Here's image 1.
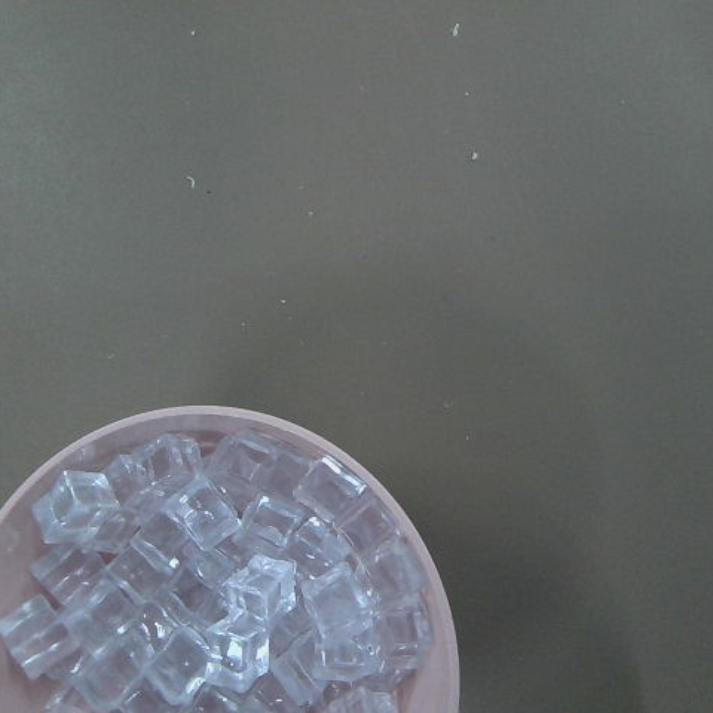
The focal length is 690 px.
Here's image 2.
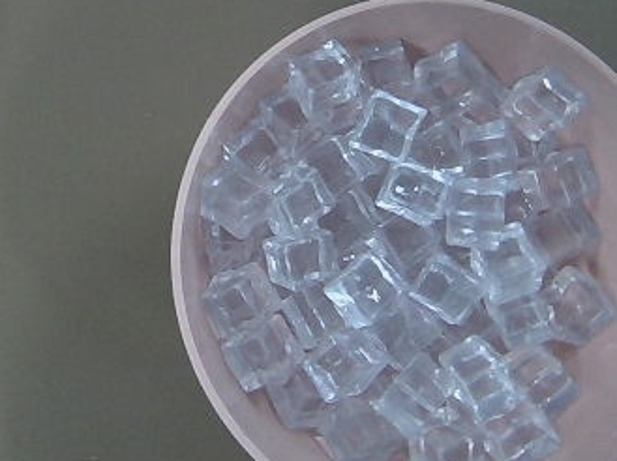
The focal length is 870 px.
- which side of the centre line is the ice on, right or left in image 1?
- left
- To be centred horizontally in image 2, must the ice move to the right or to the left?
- left
